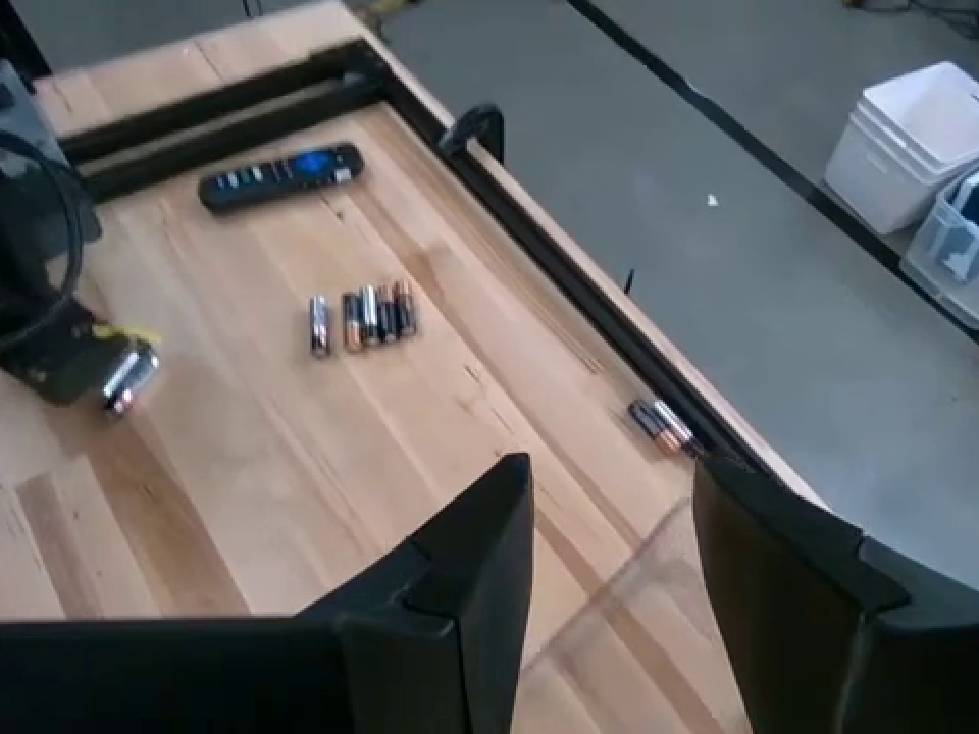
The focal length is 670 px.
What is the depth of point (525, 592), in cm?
9.4
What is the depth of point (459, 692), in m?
0.061
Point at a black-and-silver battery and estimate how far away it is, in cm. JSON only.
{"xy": [133, 374], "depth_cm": 47.6}
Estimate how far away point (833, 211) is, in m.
1.921
